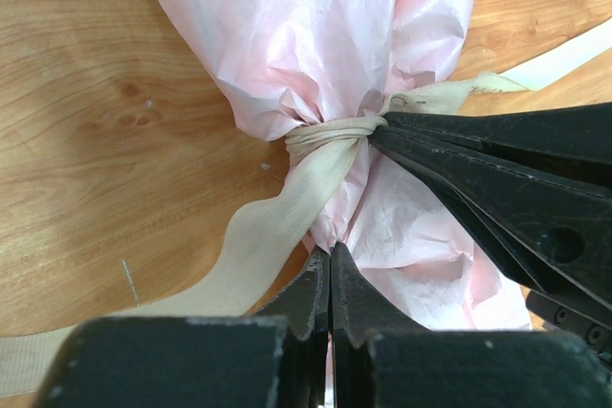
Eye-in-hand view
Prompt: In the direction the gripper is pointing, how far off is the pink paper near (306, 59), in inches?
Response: about 1.0 in

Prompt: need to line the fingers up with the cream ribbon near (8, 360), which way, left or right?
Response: left

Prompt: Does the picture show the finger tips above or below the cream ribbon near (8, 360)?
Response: above

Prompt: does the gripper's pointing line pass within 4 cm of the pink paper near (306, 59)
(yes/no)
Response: no

